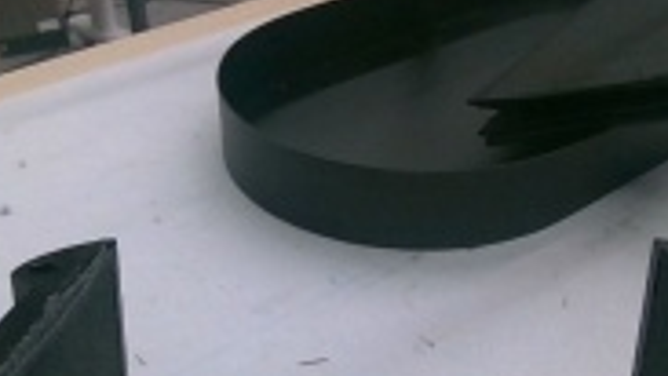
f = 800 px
Input: Let me know the depth of the surface at (461, 12).
Output: The surface at (461, 12) sits about 42.9 cm away.
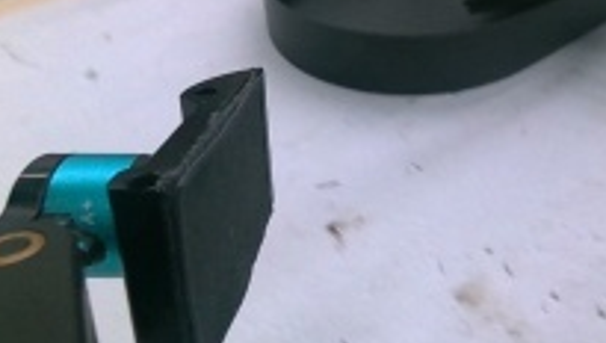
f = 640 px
Input: Let me know the depth of the surface at (158, 72).
Output: The surface at (158, 72) sits about 30.8 cm away.
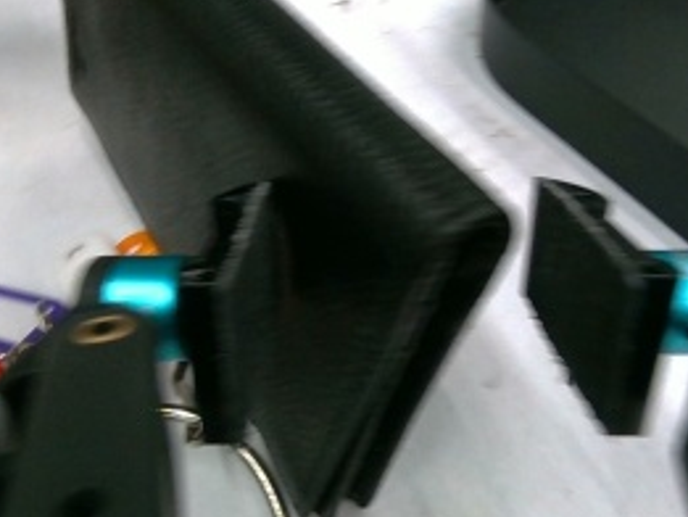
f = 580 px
Input: Let me know the depth of the surface at (652, 473).
Output: The surface at (652, 473) sits about 13.4 cm away.
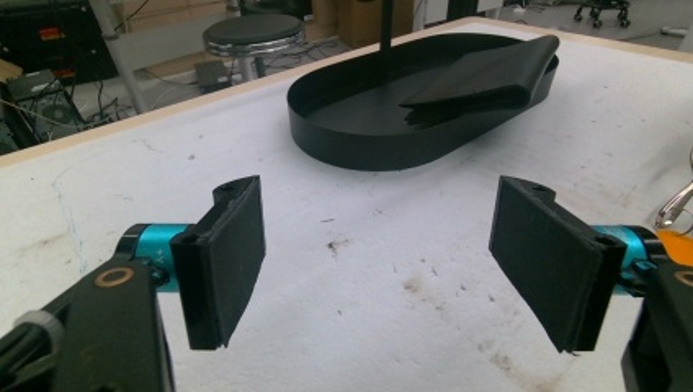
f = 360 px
Input: Let me know the depth of the surface at (353, 214).
Output: The surface at (353, 214) sits about 22.6 cm away.
